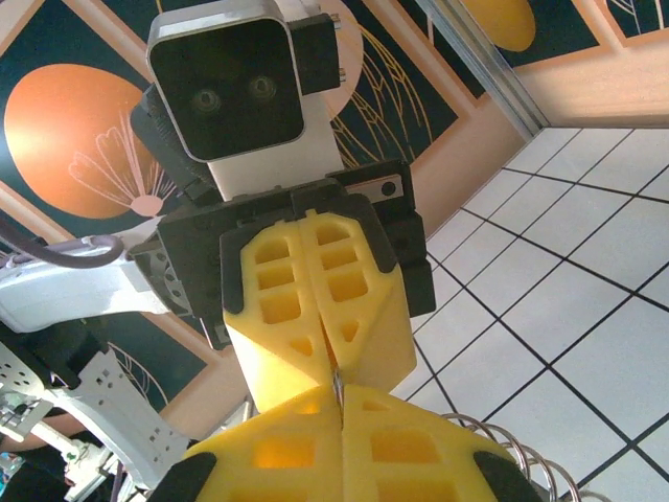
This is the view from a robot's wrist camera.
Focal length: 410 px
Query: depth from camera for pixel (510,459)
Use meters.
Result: Looks like 0.061 m.
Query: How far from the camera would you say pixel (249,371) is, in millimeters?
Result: Somewhere near 113 mm.
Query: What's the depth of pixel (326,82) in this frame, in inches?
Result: Its depth is about 5.6 in.
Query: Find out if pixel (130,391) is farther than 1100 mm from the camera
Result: no
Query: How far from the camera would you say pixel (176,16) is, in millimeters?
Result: Around 128 mm.
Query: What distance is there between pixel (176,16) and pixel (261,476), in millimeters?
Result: About 133 mm.
